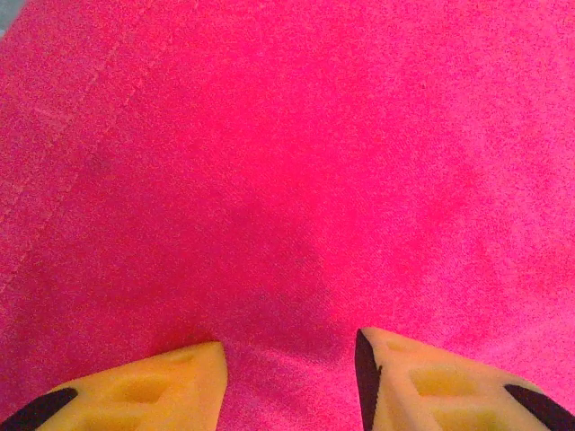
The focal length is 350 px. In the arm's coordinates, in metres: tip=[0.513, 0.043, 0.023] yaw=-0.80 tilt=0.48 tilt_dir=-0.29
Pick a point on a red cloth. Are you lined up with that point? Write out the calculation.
Red cloth: pixel (266, 177)
Where the gripper would land: (278, 335)
Gap right in the picture ≈ -0.002 m
Gap up in the picture ≈ 0.045 m
Picture right, in the arm's axes = (cos(yaw), sin(yaw)) = (cos(-0.80), sin(-0.80)) = (0.697, -0.717)
Picture up, in the arm's axes = (-sin(yaw), cos(yaw)) = (0.717, 0.697)
Move = gap right · picture right + gap up · picture up = -0.002 · (0.697, -0.717) + 0.045 · (0.717, 0.697) = (0.031, 0.033) m
New position = tip + move = (0.513, 0.043) + (0.031, 0.033) = (0.544, 0.076) m
Length of the move = √(0.031² + 0.033²) = 0.045 m
Lined up (within 0.02 m)? 0.045 ≥ 0.02, so no
